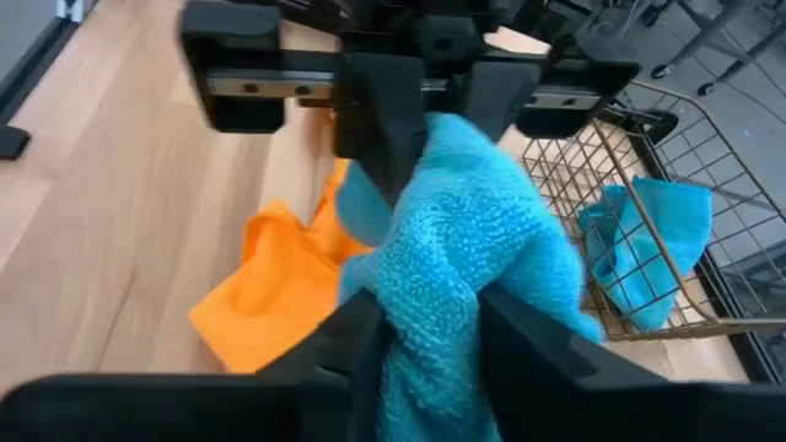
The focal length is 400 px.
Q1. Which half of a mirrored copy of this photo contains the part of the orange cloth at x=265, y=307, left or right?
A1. right

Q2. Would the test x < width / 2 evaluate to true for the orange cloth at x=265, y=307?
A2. yes

